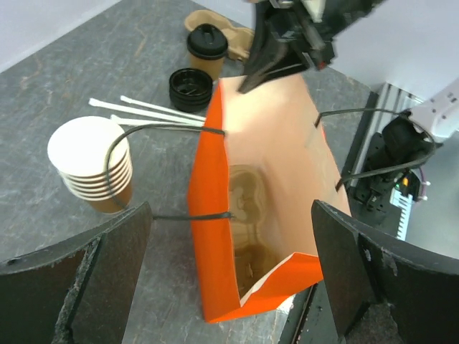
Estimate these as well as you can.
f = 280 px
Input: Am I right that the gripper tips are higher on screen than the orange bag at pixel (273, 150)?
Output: no
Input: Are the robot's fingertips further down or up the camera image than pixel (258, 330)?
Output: up
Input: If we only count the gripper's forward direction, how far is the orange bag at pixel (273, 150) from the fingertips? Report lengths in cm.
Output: 20.6
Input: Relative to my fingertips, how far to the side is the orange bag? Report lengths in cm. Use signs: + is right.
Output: +6.0
